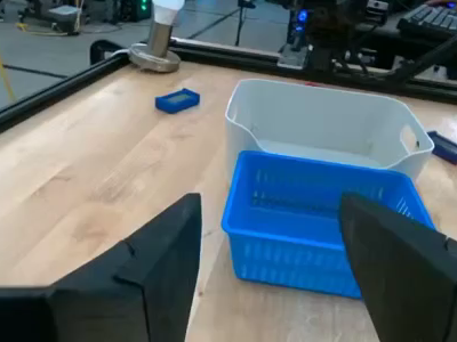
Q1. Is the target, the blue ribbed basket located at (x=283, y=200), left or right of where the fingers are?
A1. Right

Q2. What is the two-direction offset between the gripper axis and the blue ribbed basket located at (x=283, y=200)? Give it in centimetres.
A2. 3.5 centimetres right; 11.5 centimetres down

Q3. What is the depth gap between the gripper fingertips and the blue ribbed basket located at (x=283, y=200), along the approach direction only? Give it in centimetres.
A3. 21.0 centimetres

